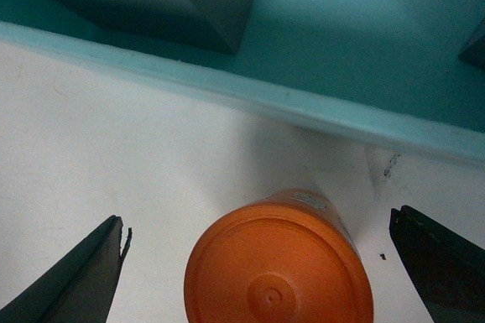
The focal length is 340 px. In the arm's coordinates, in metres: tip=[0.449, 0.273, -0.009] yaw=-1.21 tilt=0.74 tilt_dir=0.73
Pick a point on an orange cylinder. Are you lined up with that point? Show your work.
Orange cylinder: pixel (275, 271)
Where the gripper would land if it went straight down: (243, 218)
Gap right in the picture ≈ 0.012 m
Gap up in the picture ≈ -0.012 m
Picture right, in the arm's axes = (cos(yaw), sin(yaw)) = (cos(-1.21), sin(-1.21)) = (0.353, -0.936)
Picture up, in the arm's axes = (-sin(yaw), cos(yaw)) = (0.936, 0.353)
Move = gap right × picture right + gap up × picture up = 0.012 × (0.353, -0.936) + (-0.012) × (0.936, 0.353) = (-0.007, -0.015) m
Goal = tip + move = (0.449, 0.273) + (-0.007, -0.015) = (0.442, 0.258) m
Distance to move = √((-0.007)² + (-0.015)²) = 0.017 m
Lined up (within 0.02 m)? 0.017 < 0.02, so yes
